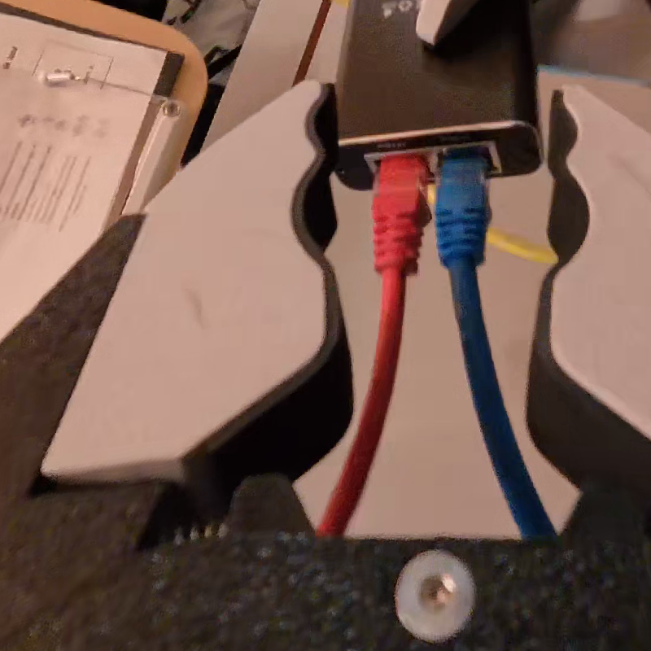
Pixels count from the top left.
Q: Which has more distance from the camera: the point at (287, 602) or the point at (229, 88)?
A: Looking at the point at (229, 88) and the point at (287, 602), the one further back is the point at (229, 88).
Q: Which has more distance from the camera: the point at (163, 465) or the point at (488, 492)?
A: Looking at the point at (488, 492) and the point at (163, 465), the one further back is the point at (488, 492).
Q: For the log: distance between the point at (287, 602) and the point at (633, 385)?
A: The vector from the point at (287, 602) to the point at (633, 385) has a length of 1.5 inches.
